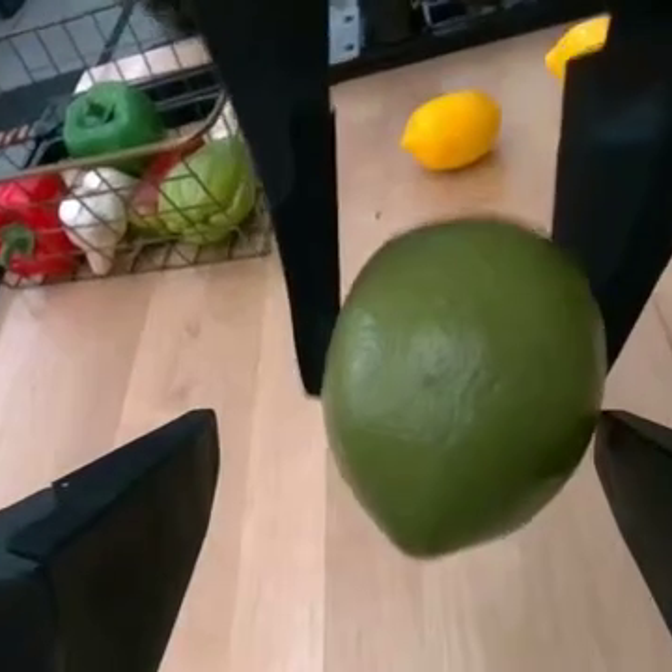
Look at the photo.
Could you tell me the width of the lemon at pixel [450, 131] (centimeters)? 4.9
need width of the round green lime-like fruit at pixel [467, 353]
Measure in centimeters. 4.2
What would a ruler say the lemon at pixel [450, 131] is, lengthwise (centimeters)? 7.0
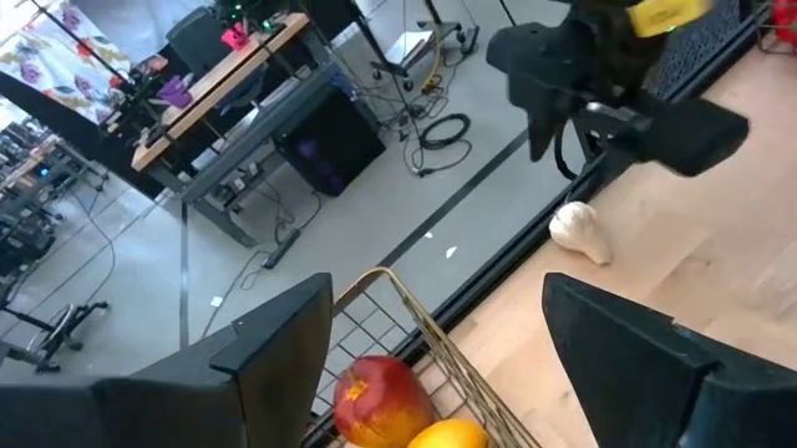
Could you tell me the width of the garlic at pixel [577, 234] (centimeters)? 5.4
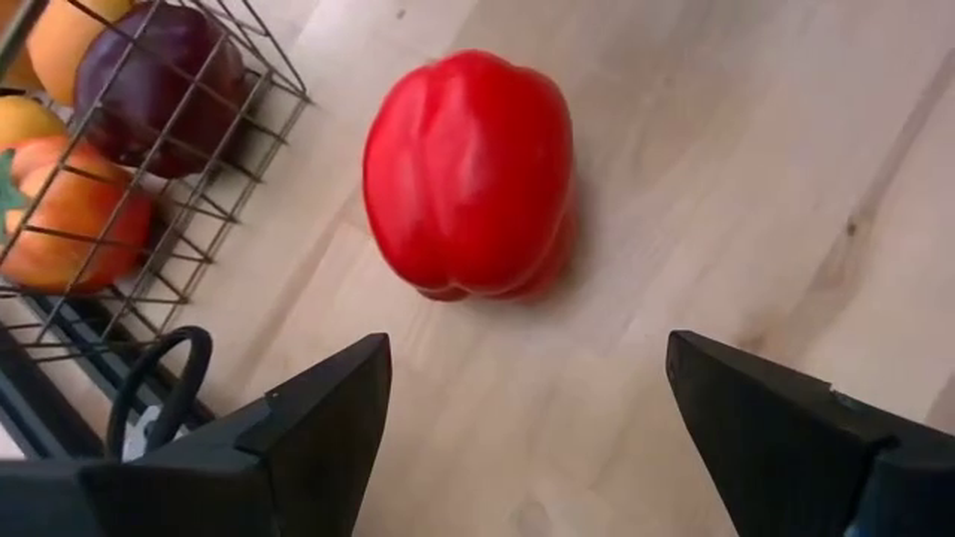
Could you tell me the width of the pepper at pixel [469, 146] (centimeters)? 6.9
